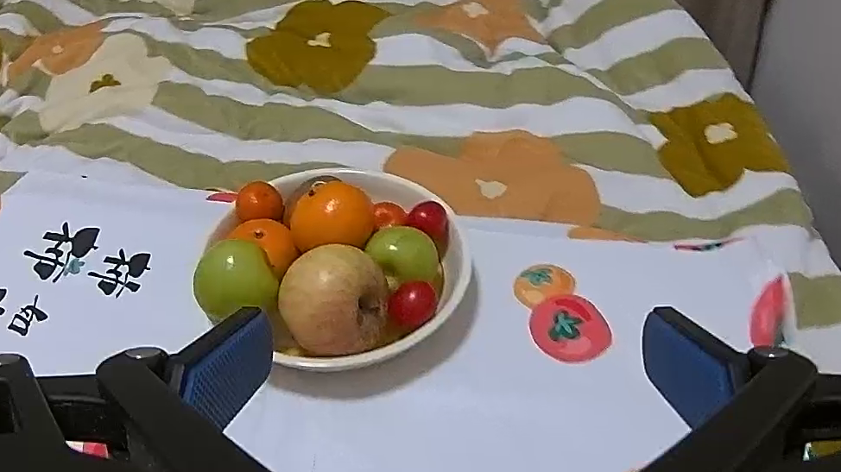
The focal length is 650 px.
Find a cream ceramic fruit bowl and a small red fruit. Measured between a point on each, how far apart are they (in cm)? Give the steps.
Cream ceramic fruit bowl: at (454, 261), depth: about 45.5 cm
Small red fruit: at (411, 304), depth: about 39.6 cm
Offset across the image: about 3.3 cm
Depth offset = 45.5 - 39.6 = 5.9 cm
Total distance = sqrt(offset across the image^2 + depth offset^2) = sqrt(3.3^2 + 5.9^2) = 6.8 cm
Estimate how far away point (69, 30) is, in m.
1.169
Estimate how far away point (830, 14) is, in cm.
105.4
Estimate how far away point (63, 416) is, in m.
0.076
